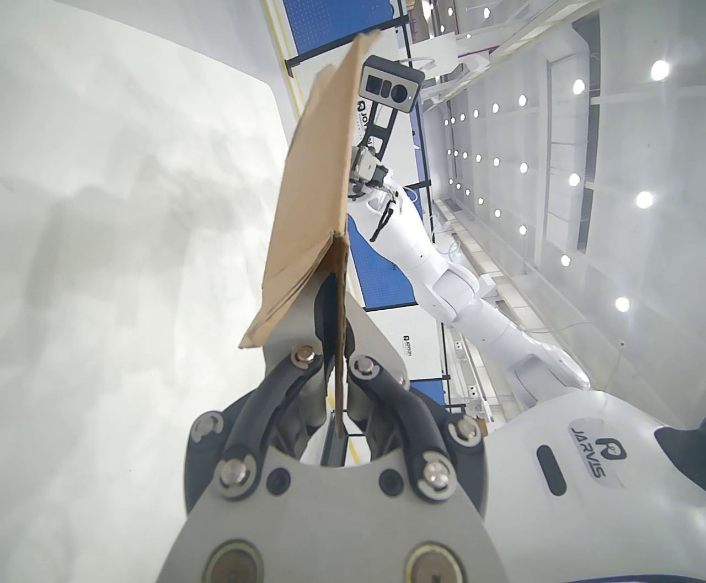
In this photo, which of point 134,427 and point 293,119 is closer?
point 134,427

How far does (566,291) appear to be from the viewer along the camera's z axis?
4.238 metres

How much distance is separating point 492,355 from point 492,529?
0.317m

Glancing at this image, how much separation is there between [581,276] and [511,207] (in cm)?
202.9

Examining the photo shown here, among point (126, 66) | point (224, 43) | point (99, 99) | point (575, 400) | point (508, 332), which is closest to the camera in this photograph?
point (99, 99)

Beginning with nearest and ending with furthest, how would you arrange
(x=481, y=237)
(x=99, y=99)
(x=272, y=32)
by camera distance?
(x=99, y=99), (x=272, y=32), (x=481, y=237)

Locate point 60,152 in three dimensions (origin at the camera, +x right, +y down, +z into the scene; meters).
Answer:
(-0.208, -0.108, 0.179)

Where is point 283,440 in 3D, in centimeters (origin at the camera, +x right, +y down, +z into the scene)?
(-1.6, 4.3, 7.8)

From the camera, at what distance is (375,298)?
3.508 metres

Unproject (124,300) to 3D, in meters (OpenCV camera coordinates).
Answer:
(-0.184, 0.003, 0.220)

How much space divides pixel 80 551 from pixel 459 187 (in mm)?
7382

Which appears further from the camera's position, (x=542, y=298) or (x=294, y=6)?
(x=542, y=298)

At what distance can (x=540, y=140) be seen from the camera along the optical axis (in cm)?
401.6

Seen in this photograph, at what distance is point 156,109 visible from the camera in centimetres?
27.1

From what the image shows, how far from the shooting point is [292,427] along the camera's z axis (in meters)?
0.083

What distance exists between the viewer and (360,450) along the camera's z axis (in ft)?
8.992

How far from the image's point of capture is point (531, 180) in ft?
14.756

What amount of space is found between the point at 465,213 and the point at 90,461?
7200mm

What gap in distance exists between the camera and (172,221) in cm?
28.1

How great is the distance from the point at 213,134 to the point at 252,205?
0.374ft

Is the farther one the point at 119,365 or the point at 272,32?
the point at 272,32

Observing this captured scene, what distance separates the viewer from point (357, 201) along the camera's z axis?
15.47 inches

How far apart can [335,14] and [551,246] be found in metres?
4.636
